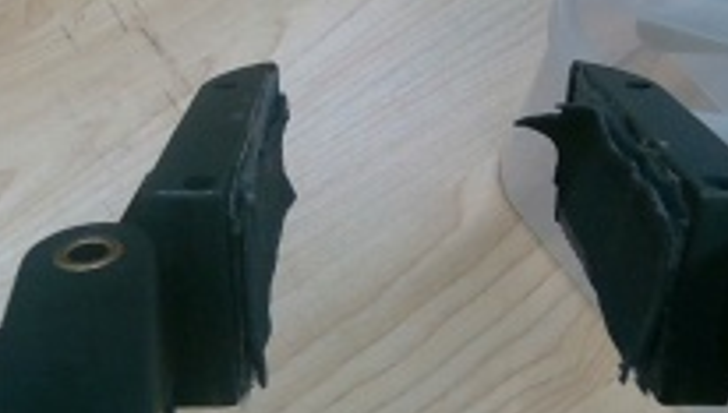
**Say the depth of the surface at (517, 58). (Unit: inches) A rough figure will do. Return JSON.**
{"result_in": 12}

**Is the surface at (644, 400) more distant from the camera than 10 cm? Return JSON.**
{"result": true}

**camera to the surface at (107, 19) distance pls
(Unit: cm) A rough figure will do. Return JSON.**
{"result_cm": 30}

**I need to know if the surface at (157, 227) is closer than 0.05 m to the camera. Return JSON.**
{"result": false}

